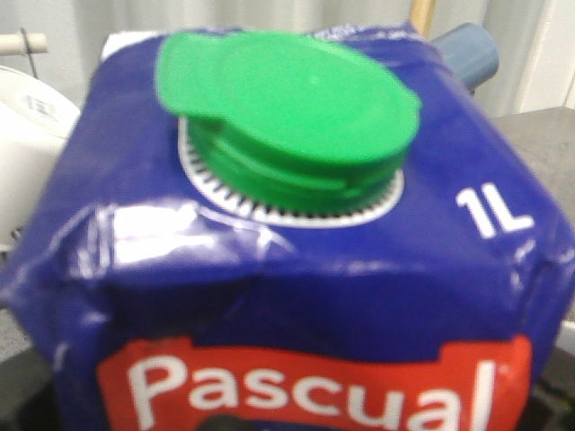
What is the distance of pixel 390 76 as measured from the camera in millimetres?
61

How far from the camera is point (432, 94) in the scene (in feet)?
0.233

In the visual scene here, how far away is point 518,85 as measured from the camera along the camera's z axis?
2.459 feet

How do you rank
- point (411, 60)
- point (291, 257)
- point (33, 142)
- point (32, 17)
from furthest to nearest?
point (32, 17) > point (33, 142) > point (411, 60) > point (291, 257)

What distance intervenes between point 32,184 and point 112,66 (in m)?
0.234

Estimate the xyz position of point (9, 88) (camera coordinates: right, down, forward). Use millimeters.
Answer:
(-165, -63, 263)

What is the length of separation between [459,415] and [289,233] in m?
0.033

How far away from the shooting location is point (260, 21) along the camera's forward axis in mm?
510

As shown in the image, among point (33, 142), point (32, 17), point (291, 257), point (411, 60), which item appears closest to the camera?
point (291, 257)

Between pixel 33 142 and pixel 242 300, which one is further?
pixel 33 142

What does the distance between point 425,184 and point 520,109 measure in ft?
2.692

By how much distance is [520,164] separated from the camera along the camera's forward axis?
6.3 cm

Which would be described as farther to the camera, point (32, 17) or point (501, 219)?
point (32, 17)

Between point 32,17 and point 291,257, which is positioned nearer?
point 291,257

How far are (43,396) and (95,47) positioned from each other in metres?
0.437

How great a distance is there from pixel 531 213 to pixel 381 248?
2.1cm

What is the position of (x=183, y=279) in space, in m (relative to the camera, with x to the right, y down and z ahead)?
(-0.011, 0.009, 0.048)

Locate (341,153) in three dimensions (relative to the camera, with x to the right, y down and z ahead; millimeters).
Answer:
(6, -5, 50)

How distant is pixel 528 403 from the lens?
67 mm

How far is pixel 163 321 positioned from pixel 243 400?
0.016 meters

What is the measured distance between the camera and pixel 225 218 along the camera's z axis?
0.167ft

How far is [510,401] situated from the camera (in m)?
0.058

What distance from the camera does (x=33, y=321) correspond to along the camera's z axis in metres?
0.051
